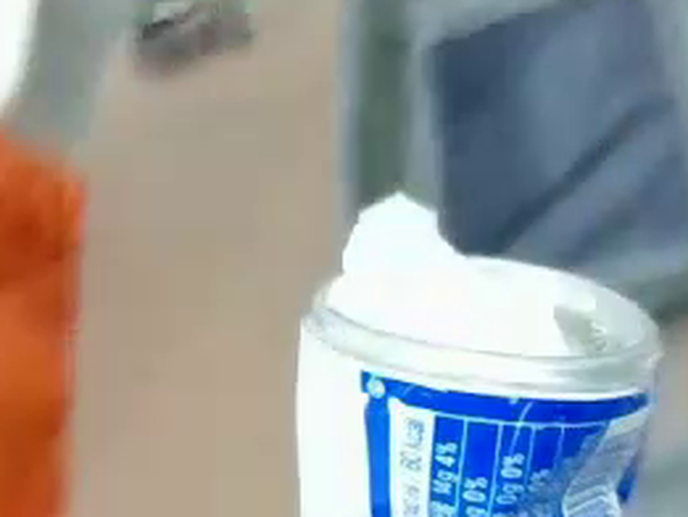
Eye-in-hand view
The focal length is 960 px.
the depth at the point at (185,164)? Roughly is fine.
30 inches.

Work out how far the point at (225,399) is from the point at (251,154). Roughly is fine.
8 inches.

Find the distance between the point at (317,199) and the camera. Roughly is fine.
27 inches.

